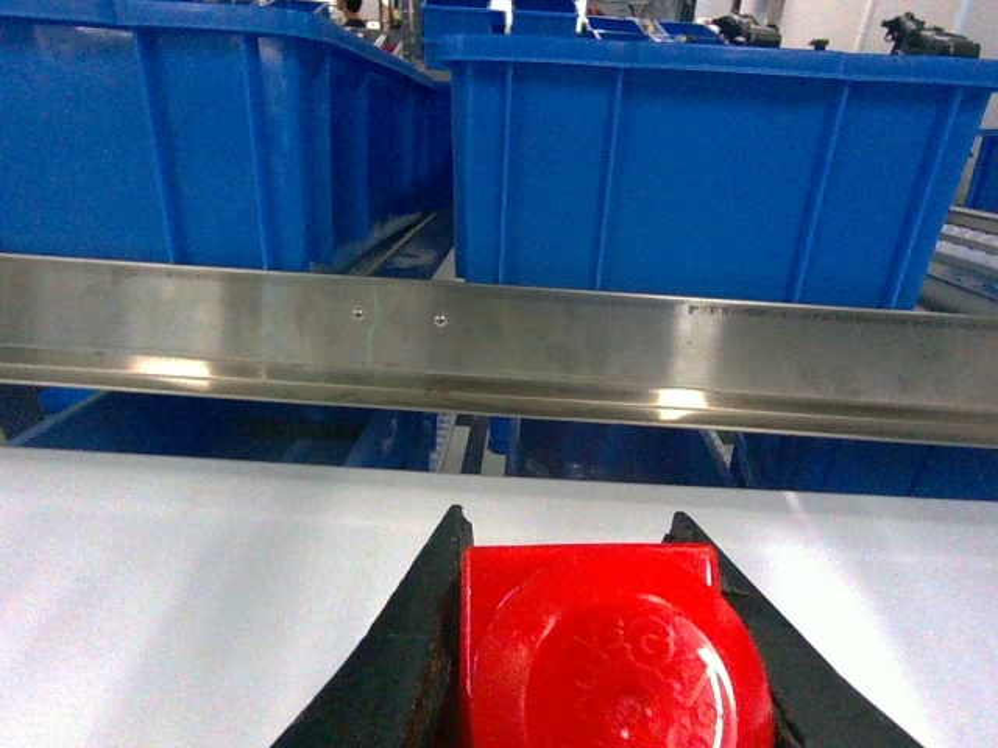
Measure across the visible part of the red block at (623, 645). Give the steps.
True size ≈ 3.2 cm
Edge pixels: (460, 645), (755, 645)
Size in pixels = 755 − 460 = 295 px
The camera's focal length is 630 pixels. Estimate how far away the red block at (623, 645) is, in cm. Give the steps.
Distance = focal length × true size / size in pixels = 630 × 3.2 / 295 = 6.8 cm
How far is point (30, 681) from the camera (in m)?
0.360
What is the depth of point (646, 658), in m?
0.063
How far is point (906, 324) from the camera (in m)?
0.421
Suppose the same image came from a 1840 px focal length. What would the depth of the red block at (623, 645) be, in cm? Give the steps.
Distance = focal length × true size / size in pixels = 1840 × 3.2 / 295 = 20.0 cm
